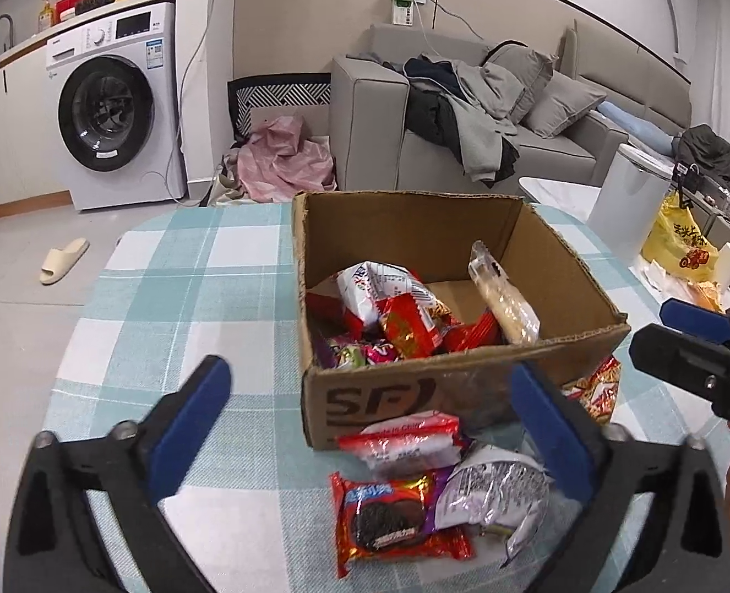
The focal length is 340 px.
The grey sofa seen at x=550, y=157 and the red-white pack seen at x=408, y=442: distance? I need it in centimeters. ~171.8 cm
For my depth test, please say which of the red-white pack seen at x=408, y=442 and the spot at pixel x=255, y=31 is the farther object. the spot at pixel x=255, y=31
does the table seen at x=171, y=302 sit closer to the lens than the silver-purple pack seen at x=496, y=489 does no
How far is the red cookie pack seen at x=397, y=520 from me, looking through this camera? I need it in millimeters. ~193 mm
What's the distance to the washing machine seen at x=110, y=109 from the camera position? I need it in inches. ~42.4 in
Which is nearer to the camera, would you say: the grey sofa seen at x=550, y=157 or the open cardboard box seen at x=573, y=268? the open cardboard box
